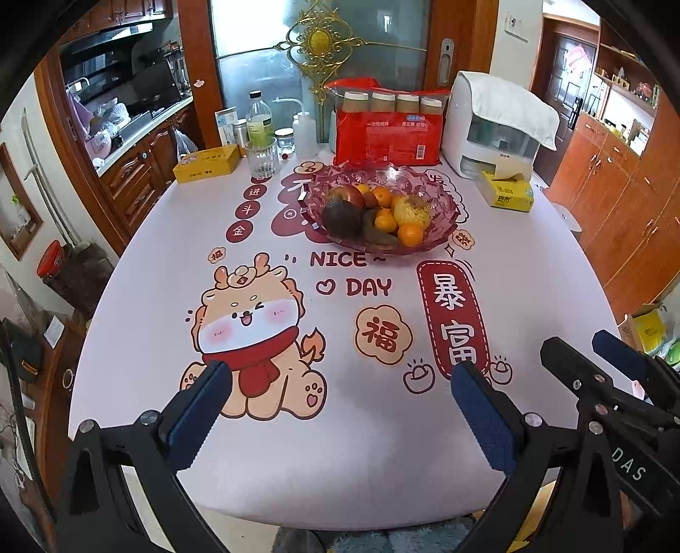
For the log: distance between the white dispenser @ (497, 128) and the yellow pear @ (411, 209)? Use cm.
38.7 cm
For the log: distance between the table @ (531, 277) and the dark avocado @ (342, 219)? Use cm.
38.3 cm
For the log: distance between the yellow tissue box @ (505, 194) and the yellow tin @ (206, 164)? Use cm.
75.6 cm
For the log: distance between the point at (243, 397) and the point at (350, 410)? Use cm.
13.6 cm
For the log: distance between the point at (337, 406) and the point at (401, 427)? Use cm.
8.3 cm
